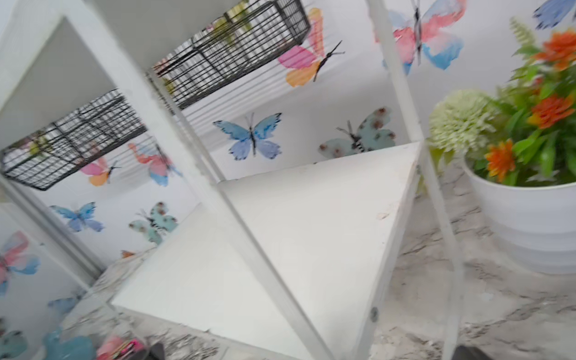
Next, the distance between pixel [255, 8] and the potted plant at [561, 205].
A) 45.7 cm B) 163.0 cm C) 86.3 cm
A

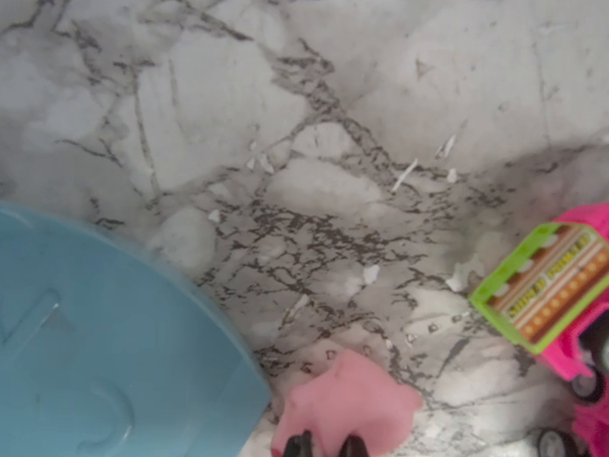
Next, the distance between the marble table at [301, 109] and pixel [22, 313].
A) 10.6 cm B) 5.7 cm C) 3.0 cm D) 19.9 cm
A

